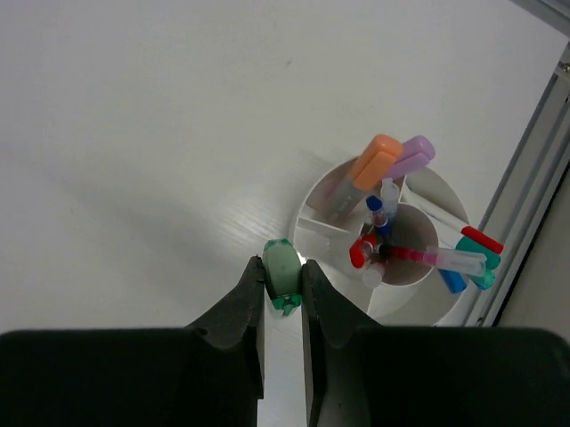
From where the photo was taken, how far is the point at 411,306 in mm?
316

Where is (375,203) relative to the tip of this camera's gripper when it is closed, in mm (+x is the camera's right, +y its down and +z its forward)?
(53, -30, 62)

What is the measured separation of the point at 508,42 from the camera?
40.8 cm

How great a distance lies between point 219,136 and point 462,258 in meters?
0.257

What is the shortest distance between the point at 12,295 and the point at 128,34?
28.6 centimetres

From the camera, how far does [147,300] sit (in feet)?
1.124

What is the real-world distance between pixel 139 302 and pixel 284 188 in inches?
7.24

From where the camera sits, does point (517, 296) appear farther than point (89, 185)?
Yes

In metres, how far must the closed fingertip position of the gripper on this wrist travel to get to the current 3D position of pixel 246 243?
0.213

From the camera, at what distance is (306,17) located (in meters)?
0.386

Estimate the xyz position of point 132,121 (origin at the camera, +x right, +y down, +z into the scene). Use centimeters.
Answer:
(-16.3, -9.9, 35.7)

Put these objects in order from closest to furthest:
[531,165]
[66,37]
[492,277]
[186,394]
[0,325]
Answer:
[186,394], [492,277], [0,325], [66,37], [531,165]

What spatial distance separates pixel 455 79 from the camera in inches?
15.64

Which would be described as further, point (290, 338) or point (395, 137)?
point (395, 137)

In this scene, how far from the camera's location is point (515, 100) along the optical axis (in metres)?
0.402

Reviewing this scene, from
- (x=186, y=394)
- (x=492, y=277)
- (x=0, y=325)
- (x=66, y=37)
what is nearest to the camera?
(x=186, y=394)

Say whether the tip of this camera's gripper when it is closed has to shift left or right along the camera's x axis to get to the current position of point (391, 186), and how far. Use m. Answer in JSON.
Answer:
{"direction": "right", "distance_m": 0.064}

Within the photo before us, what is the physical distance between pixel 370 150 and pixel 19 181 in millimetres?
337

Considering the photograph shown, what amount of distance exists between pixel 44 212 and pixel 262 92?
24.9cm

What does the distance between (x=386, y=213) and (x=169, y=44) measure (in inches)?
11.71

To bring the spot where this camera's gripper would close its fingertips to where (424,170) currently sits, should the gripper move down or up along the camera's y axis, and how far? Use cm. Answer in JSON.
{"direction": "up", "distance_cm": 6.0}

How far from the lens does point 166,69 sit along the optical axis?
0.365 metres

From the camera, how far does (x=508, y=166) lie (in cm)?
40.4

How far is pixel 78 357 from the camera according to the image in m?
0.033

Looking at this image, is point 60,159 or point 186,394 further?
point 60,159

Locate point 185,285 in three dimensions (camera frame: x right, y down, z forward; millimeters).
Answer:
(-105, 67, 347)

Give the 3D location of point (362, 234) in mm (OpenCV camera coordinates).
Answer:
(50, 12, 251)
